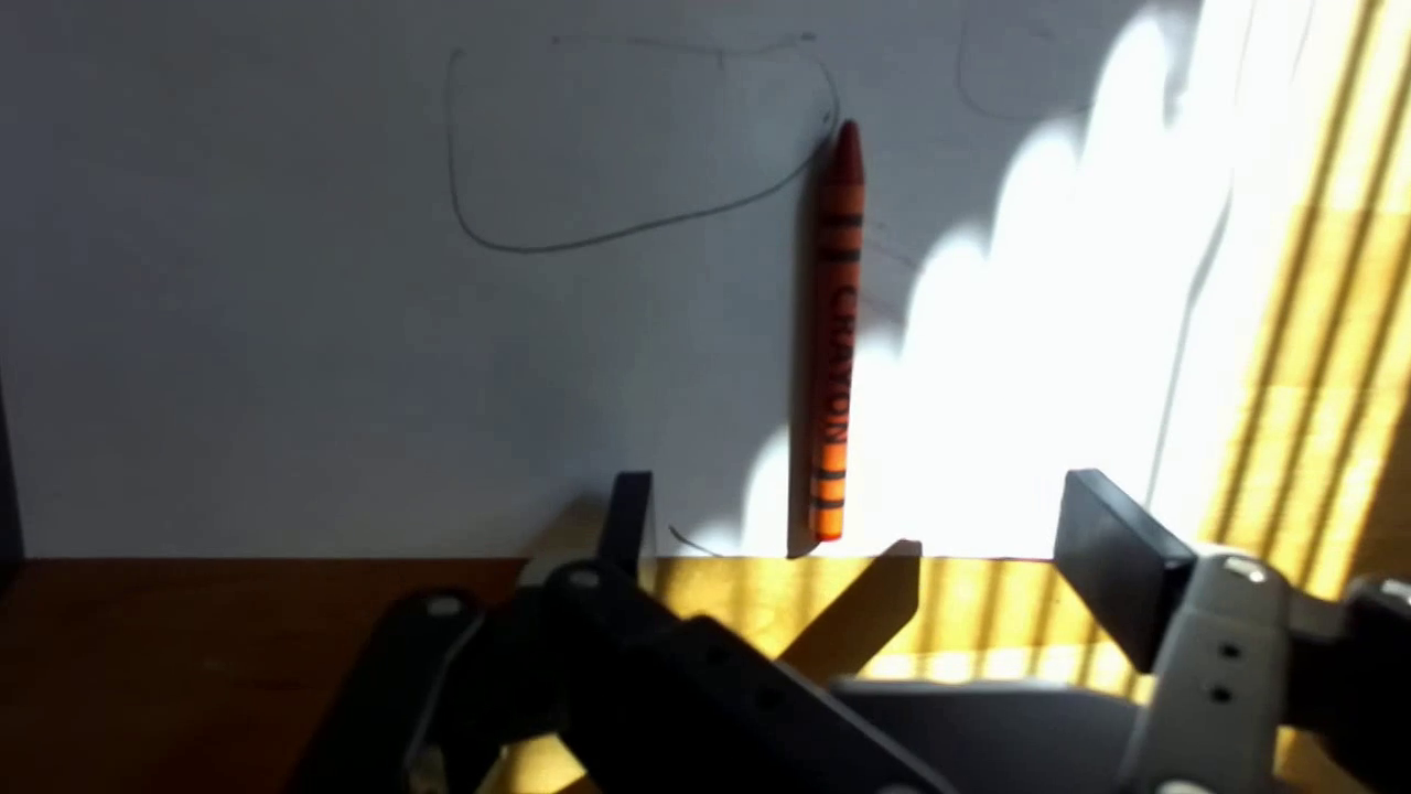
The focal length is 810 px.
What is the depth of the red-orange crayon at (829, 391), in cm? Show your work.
Physical size ≈ 8.3 cm
Edges: (820, 540), (847, 121)
Size in the image = √((847 - 820)² + (540 - 121)²) = 420 px
Depth = focal length · physical size / size in the image = 810 · 8.3 / 420 = 16.0 cm
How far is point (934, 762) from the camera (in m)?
0.083
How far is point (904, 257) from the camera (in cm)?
16.0
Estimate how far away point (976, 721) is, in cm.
9.0
